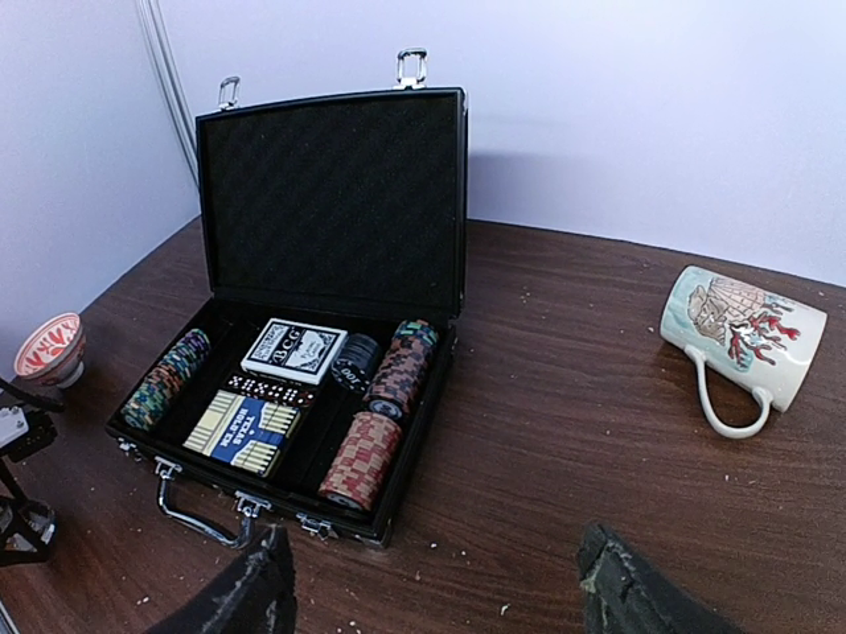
Q1. Tell me whether the black case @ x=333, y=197 is above or below the gripper axis in the wrist view, and how far. In mm, please.
A1. up: 24

Q2. how far sideways is the mug from the tool tip
In mm, please.
A2. right: 252

Q3. What's the sideways correction so the jaws line up with the black case? In mm, please.
A3. left: 94

Q4. How much more must the gripper move forward for its fingers to be level with the mug? In mm, please. Just the number.
A4. 207

Q5. Depth of the black case from the viewer? In mm, please. Just the number.
A5. 413

